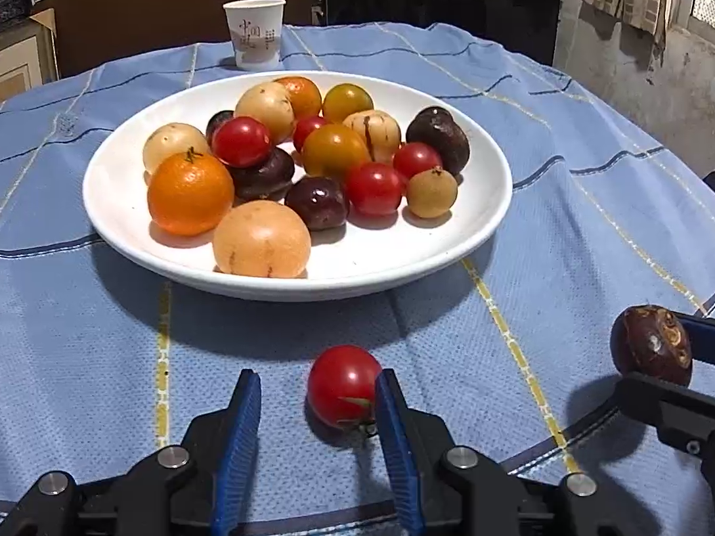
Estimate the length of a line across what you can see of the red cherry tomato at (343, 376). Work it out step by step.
Actual size ≈ 3.0 cm
Edges: (335, 428), (349, 345)
Size in the image = √((349 - 335)² + (428 - 345)²) = 84 px
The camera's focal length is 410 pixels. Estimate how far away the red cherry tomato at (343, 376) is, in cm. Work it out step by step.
Depth = focal length × actual size / size in the image = 410 × 3.0 / 84 = 14.6 cm
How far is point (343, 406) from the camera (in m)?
0.134
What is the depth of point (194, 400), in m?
0.154
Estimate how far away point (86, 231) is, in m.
0.224
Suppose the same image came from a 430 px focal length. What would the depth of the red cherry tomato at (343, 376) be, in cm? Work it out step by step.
Depth = focal length × actual size / size in the image = 430 × 3.0 / 84 = 15.4 cm
